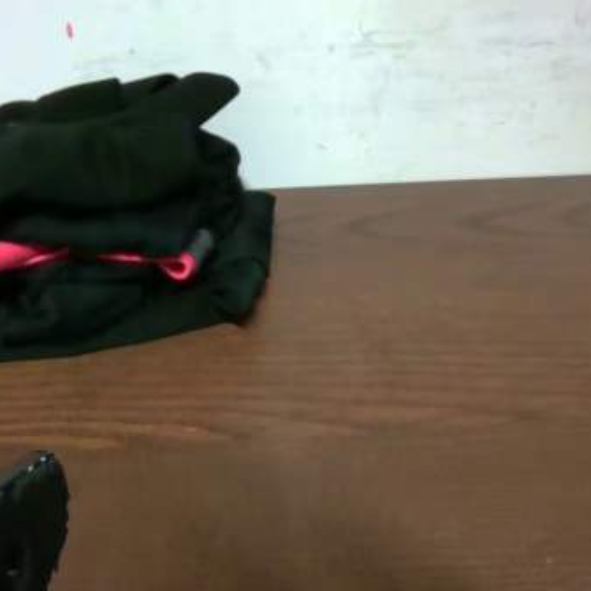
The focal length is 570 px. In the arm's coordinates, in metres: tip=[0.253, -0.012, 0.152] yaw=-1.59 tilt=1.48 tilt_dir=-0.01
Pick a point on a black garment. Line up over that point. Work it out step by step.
Black garment: pixel (78, 306)
Going straight down, the gripper lands: below the picture
Offset right in the picture ≈ -0.162 m
Offset up in the picture ≈ 0.238 m
Picture right, in the arm's axes = (cos(yaw), sin(yaw)) = (cos(-1.59), sin(-1.59)) = (-0.019, -1.000)
Picture up, in the arm's axes = (-sin(yaw), cos(yaw)) = (1.000, -0.019)
Move = offset right * picture right + offset up * picture up = -0.162 * (-0.019, -1.000) + 0.238 * (1.000, -0.019) = (0.241, 0.157) m
Target = tip + move = (0.253, -0.012) + (0.241, 0.157) = (0.494, 0.145) m
Length of the move = sqrt(0.241^2 + 0.157^2) = 0.288 m
Lined up to begin with (within 0.02 m)? 0.288 >= 0.02, so no
